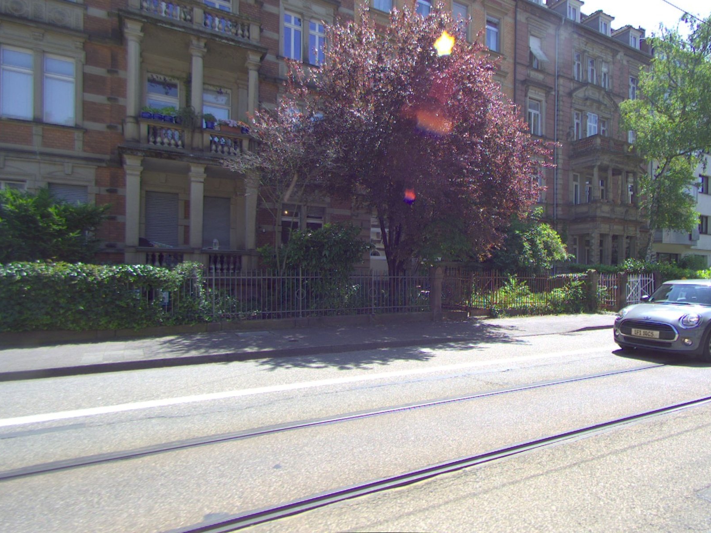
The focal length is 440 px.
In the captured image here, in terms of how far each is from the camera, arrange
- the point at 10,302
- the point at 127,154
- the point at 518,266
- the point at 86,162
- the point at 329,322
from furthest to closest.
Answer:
the point at 518,266, the point at 86,162, the point at 127,154, the point at 329,322, the point at 10,302

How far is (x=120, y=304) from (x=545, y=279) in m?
15.0

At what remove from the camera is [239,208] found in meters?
16.2

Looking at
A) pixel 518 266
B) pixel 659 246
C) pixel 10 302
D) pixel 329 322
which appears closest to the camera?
pixel 10 302

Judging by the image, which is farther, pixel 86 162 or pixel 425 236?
pixel 86 162

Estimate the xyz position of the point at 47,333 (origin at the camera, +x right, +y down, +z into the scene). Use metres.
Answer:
(-6.00, 1.26, 8.98)

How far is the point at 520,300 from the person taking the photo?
48.7 ft

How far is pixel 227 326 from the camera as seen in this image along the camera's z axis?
10.4m

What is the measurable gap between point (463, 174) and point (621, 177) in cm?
1749

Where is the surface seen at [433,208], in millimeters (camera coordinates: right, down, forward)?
(2032, -1457, 11230)

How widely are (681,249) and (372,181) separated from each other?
29998 mm

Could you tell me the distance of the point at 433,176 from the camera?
396 inches

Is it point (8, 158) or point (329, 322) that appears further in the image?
point (8, 158)

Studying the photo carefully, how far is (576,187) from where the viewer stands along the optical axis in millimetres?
25081

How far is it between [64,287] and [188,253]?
16.0 feet

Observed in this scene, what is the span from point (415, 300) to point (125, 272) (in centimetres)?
752

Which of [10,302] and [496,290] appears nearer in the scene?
[10,302]

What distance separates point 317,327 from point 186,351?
360 cm

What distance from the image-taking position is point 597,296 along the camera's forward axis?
16364 mm

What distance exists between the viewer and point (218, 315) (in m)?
10.4

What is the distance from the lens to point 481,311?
13918 mm

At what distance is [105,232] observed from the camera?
14570 mm

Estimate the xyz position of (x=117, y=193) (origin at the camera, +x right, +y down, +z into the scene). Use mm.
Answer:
(-7619, -2248, 14672)
